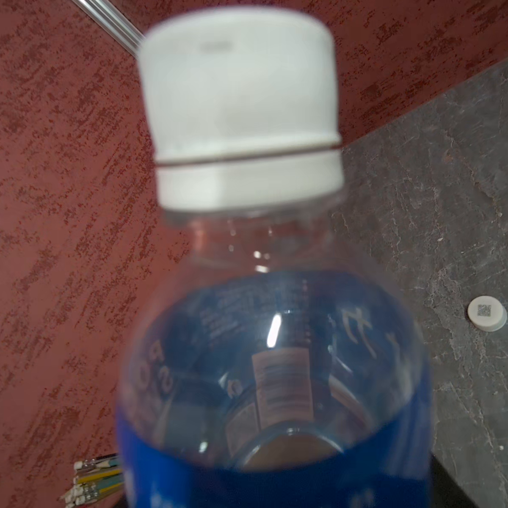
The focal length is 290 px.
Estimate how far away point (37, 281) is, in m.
0.436
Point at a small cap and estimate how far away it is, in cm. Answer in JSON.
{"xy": [485, 309], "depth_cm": 27.4}
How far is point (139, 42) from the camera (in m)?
0.598
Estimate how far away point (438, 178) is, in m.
0.401
